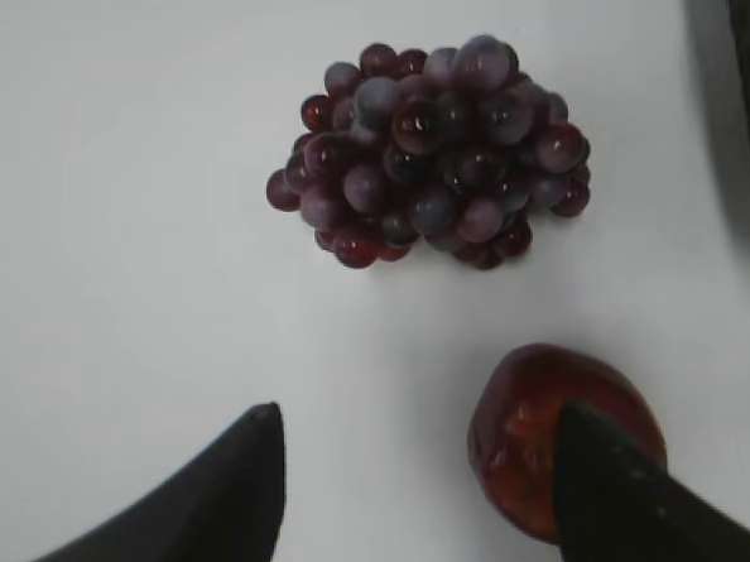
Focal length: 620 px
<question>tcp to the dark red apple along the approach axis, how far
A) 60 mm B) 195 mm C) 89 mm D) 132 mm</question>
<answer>C) 89 mm</answer>
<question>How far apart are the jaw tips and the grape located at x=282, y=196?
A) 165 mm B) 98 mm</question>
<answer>A) 165 mm</answer>
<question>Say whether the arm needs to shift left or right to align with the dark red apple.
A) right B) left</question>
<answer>A) right</answer>
